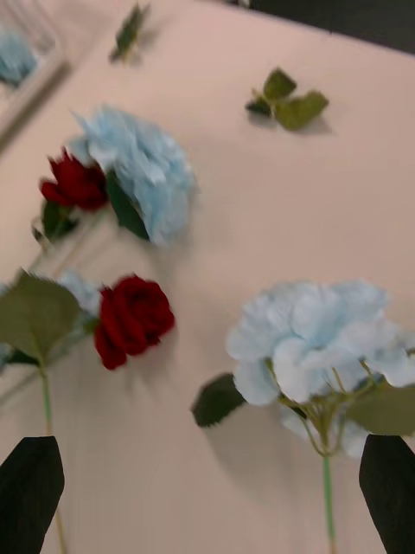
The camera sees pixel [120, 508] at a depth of 31.9 cm.
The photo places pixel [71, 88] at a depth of 62.5 cm.
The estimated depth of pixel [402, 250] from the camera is 28.3 cm.
